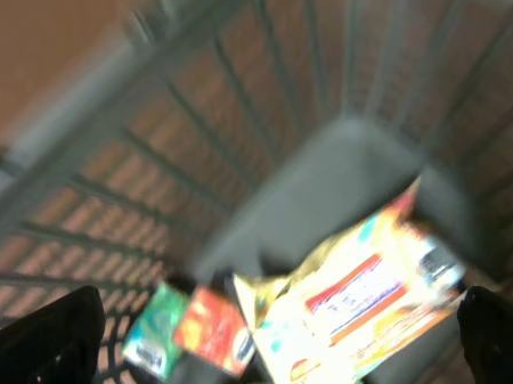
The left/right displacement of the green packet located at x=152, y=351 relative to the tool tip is 4.5 in left.
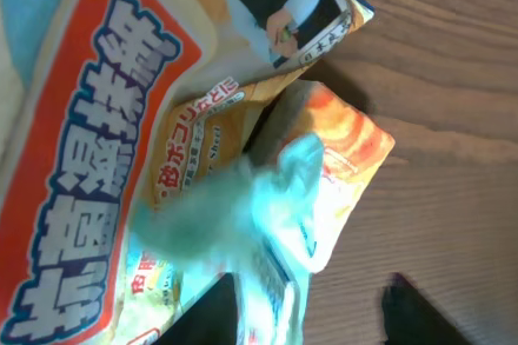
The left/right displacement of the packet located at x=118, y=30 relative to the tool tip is 1.6 in left.
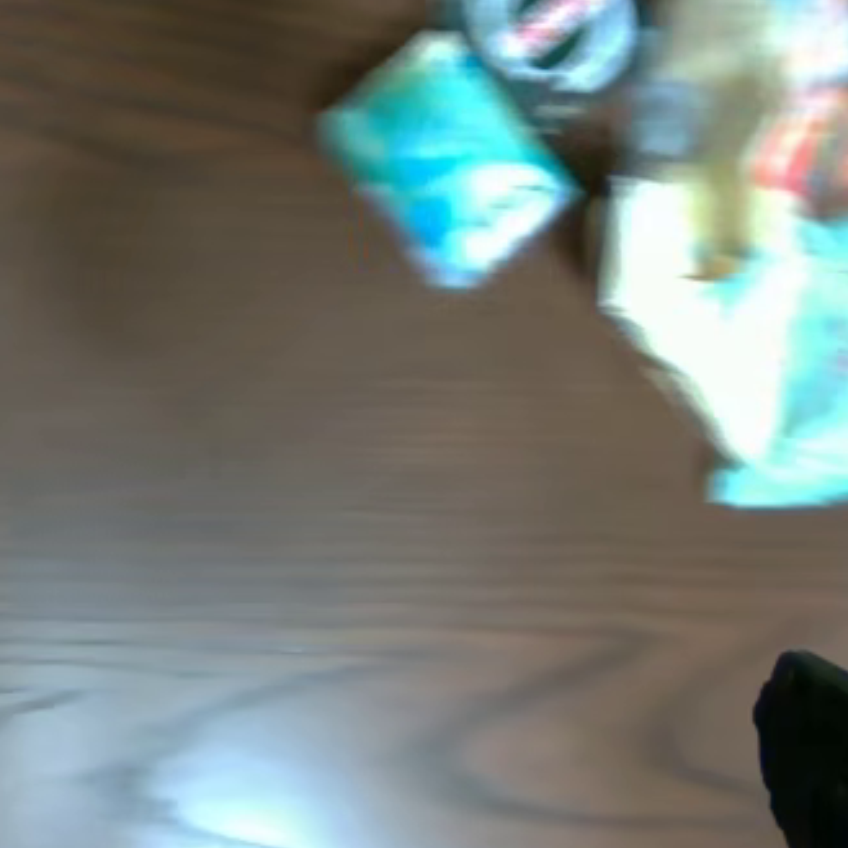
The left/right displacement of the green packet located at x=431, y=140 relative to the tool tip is 1.1 in right.
